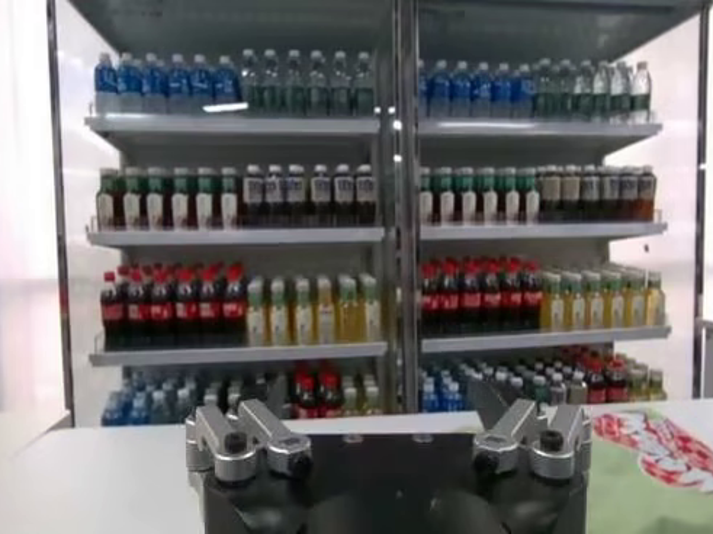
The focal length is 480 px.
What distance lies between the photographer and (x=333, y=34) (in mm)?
1640

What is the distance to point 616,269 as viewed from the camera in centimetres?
173.0

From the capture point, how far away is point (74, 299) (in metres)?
1.345

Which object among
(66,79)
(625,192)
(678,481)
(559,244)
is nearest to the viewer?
(678,481)

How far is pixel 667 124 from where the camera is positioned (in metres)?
1.663

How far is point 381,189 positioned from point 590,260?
99.7 cm

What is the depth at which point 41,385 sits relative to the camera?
206.9cm

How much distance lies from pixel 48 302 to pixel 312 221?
1.359 meters

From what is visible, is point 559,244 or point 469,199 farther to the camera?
point 559,244

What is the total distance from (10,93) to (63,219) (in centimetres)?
116.1

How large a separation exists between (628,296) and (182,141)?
158.2 cm

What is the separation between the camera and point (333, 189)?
152.2cm

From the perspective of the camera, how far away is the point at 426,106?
5.243 feet

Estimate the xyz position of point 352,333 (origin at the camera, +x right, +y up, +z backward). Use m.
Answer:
(-0.014, -0.208, -1.507)

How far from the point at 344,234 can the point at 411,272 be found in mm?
239

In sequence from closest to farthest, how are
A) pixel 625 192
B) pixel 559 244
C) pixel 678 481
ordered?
pixel 678 481, pixel 625 192, pixel 559 244

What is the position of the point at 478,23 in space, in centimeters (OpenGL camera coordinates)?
(40.7, 81.1, -161.1)

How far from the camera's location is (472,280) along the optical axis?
5.124ft

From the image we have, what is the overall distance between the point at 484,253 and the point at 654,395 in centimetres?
74.6

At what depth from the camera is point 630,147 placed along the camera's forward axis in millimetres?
1821

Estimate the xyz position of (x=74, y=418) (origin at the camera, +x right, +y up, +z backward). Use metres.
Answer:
(-0.790, -0.425, -1.312)

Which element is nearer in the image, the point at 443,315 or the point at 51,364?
the point at 443,315

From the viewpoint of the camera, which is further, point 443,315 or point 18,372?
point 18,372
